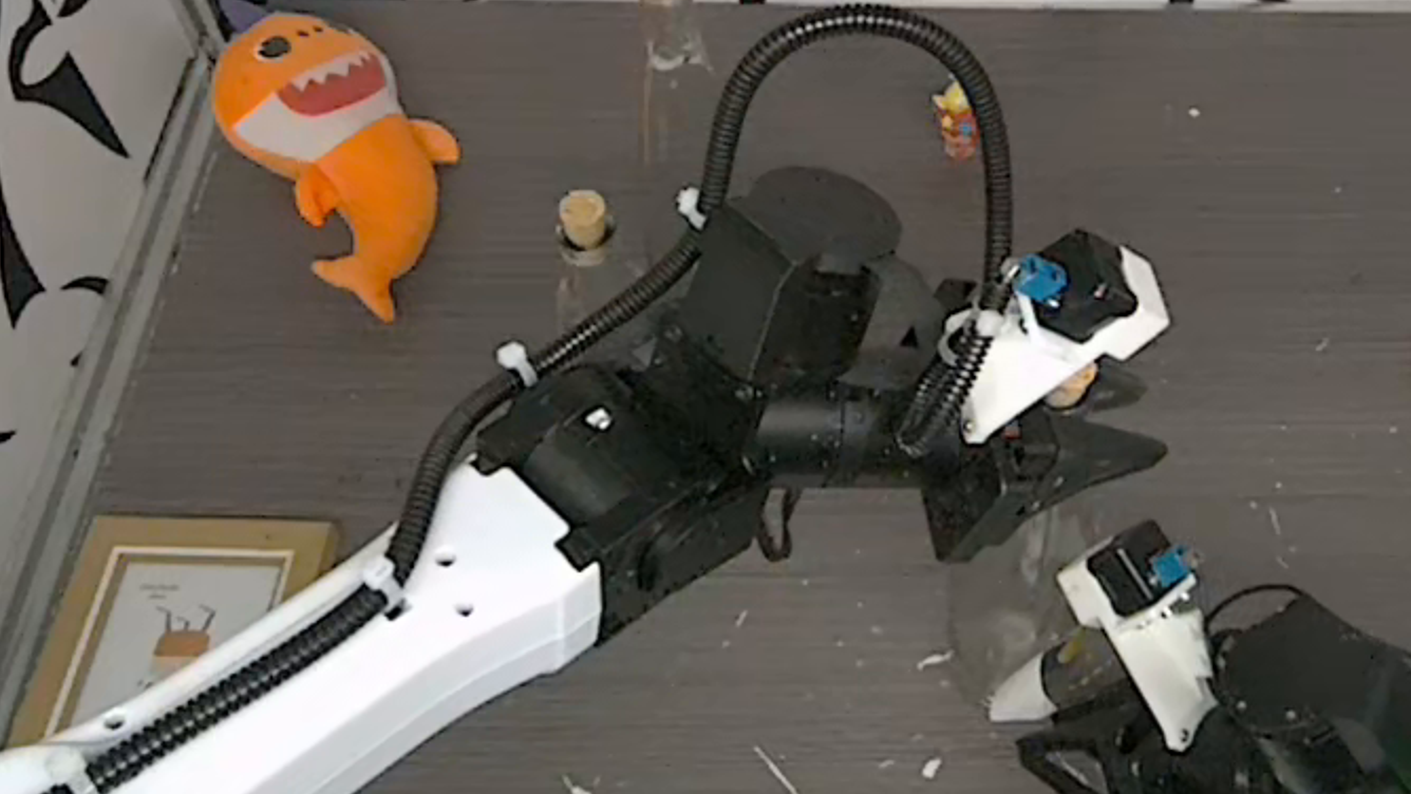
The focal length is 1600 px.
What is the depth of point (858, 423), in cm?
60.6
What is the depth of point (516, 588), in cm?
49.9
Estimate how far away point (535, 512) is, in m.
0.520
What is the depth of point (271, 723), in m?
0.455
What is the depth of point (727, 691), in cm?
91.0
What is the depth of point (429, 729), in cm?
49.0
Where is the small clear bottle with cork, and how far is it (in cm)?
(586, 218), 76.5 cm
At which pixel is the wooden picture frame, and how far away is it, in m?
(142, 590), 0.923 m
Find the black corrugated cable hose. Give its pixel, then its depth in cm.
(246, 676), 45.3 cm
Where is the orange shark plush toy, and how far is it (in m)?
(353, 159), 1.061 m
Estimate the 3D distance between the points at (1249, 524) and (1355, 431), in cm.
9.4
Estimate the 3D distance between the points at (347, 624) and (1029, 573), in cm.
37.2
